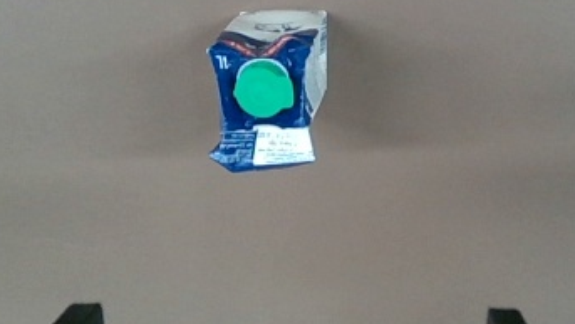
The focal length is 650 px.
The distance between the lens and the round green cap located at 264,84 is 371 mm.
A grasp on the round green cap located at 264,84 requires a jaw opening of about 34 mm.
